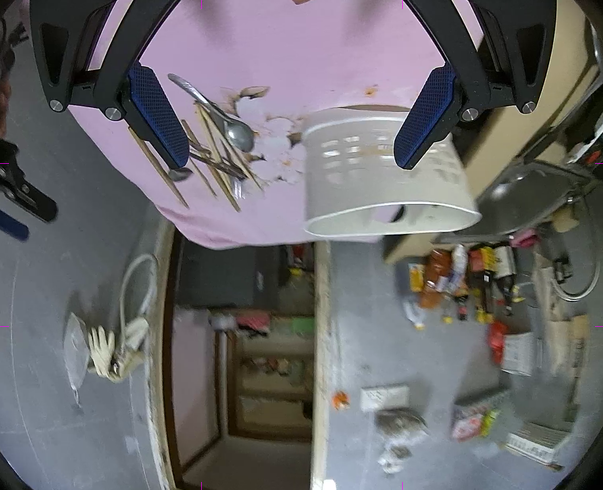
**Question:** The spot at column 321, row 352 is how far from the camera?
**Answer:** 31.6 inches

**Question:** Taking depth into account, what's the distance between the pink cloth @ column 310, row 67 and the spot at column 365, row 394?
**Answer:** 35.7 inches

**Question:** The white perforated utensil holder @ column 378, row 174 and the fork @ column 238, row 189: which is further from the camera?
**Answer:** the fork

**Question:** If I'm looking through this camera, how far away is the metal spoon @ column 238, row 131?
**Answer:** 10.5 inches

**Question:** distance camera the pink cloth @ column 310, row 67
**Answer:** 7.3 inches

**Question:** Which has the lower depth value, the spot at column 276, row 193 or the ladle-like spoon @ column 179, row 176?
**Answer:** the ladle-like spoon @ column 179, row 176

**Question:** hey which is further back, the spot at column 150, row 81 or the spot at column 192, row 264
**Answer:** the spot at column 192, row 264

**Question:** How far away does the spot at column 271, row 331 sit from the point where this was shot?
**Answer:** 82.2 inches

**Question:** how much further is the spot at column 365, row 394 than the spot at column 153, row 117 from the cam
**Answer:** 25.9 inches

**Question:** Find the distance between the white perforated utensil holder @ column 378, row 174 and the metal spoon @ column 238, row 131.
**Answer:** 6.9 inches

